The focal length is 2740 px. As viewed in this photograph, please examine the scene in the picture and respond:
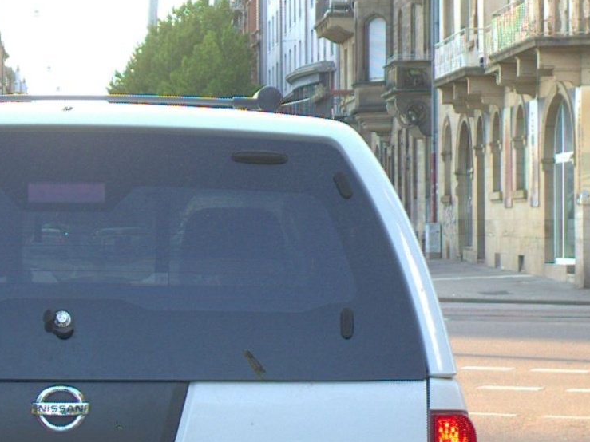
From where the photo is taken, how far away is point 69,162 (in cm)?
568

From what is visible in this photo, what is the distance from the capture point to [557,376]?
2296cm

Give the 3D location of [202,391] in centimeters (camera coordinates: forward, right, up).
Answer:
(558, -19, -35)

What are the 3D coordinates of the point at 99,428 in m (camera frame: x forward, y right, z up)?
(5.51, -0.39, -0.42)

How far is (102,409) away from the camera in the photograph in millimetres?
5517

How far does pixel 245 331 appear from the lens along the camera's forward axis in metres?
6.81

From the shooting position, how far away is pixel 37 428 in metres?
5.47

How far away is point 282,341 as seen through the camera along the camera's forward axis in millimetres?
6721

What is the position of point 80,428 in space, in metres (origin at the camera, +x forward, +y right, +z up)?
(5.53, -0.43, -0.42)

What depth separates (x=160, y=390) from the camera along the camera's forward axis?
555cm

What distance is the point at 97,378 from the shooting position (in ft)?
18.1

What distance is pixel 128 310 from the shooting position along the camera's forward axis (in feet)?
18.7
